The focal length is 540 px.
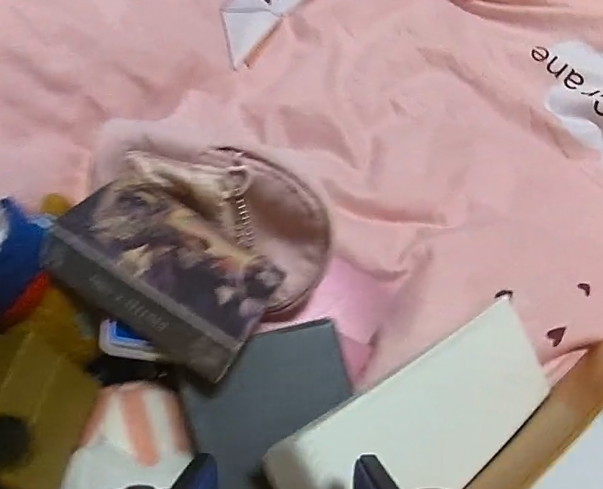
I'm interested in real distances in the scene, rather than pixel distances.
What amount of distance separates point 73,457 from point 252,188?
0.141 meters

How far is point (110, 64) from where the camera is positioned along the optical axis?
297 millimetres

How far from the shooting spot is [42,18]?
277 mm

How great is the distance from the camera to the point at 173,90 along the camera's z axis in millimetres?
327

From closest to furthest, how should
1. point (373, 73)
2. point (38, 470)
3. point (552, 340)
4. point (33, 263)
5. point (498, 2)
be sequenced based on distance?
point (38, 470), point (33, 263), point (552, 340), point (373, 73), point (498, 2)

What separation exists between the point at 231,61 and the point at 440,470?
0.945ft

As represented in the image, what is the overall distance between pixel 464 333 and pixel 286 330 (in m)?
0.081

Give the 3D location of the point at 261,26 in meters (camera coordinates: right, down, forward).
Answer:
(-0.028, -0.160, 0.381)

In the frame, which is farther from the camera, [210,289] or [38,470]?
[210,289]

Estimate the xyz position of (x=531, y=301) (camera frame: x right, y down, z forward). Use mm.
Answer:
(132, 29, 296)

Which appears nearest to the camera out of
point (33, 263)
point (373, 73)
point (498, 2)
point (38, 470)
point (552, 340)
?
point (38, 470)

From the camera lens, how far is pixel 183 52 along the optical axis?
331mm

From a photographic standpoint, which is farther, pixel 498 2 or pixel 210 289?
pixel 498 2

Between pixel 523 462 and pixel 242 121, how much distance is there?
0.262 metres

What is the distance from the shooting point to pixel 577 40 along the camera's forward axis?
40.4cm

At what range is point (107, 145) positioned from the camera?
248 millimetres

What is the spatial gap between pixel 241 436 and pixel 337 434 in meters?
0.051

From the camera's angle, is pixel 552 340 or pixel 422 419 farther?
pixel 552 340

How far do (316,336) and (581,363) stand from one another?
0.494 feet

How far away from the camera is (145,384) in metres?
0.223

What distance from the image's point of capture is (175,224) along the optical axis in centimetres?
23.0

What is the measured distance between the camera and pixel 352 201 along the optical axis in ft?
1.056

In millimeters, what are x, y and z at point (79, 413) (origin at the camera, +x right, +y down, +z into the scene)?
(-89, 65, 200)
